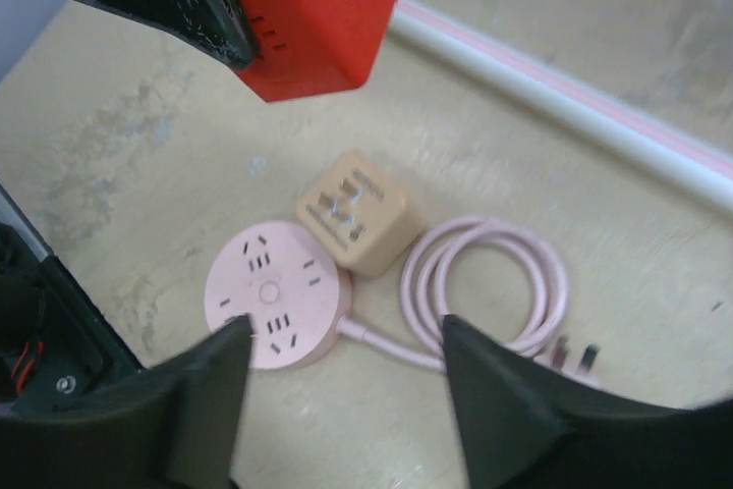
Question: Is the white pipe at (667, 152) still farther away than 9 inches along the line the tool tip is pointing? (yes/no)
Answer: No

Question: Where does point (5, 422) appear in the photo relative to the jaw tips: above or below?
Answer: Below

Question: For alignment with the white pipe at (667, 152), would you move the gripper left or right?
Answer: Right

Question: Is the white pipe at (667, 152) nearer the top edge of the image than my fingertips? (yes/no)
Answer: Yes

